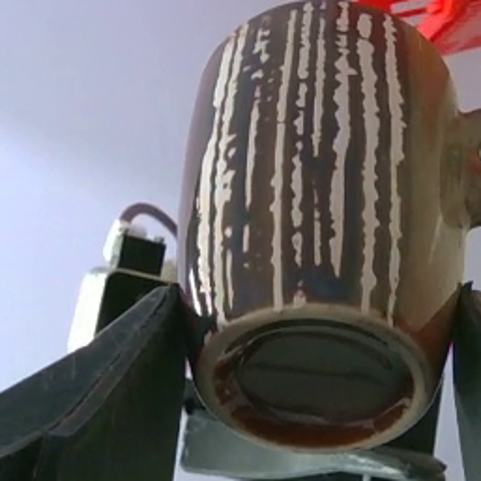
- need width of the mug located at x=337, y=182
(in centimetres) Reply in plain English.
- Side to side, the width of the mug located at x=337, y=182 is about 5.8 cm.
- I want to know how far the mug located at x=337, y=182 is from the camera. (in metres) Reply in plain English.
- Seen from the camera, the mug located at x=337, y=182 lies at a depth of 0.127 m.
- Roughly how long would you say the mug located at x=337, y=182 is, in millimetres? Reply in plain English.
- In real life, the mug located at x=337, y=182 is about 84 mm long.
